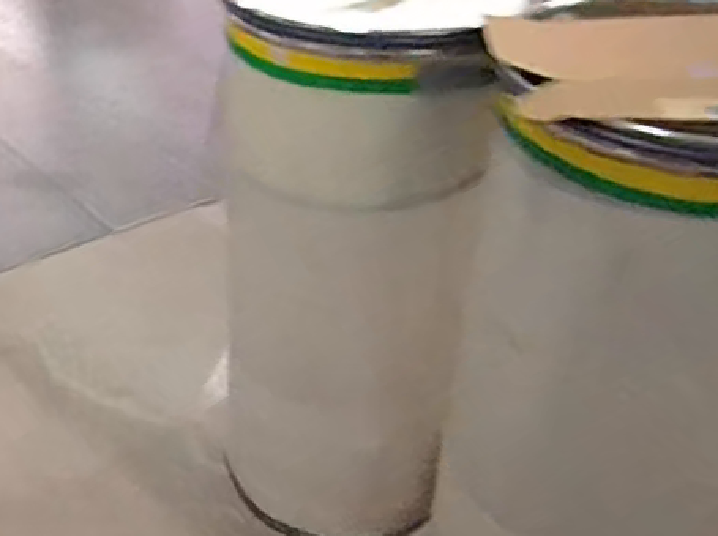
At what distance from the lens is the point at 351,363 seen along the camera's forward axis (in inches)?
71.36

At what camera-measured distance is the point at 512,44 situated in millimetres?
1380

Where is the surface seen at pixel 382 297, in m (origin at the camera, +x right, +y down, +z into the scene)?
(0.043, 0.056, 1.718)

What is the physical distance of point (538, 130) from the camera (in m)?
1.093

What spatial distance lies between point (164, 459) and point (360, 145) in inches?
38.90

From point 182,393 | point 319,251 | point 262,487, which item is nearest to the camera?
point 319,251

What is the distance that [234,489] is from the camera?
1.997m

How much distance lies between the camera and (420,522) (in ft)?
5.905

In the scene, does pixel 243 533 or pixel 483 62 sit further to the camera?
pixel 243 533

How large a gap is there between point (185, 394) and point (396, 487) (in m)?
0.618

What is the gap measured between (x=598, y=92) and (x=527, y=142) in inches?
4.22

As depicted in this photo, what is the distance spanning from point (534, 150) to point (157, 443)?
4.403ft

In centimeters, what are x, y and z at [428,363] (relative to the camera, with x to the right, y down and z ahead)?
(13.1, 18.4, 174.2)

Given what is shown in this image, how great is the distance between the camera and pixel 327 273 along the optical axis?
5.731 ft

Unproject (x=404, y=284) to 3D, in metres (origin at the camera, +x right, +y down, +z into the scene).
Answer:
(0.082, 0.031, 1.675)

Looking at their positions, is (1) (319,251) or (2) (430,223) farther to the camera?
(1) (319,251)

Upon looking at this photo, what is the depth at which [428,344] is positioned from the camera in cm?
172.2

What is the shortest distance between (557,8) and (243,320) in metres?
0.907

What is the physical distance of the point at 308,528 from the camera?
1.904 metres

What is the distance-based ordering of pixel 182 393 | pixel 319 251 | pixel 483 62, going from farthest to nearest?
pixel 182 393
pixel 319 251
pixel 483 62

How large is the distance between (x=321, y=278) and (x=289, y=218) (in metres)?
0.134

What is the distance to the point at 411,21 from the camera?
4.994ft

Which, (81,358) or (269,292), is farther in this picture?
(81,358)
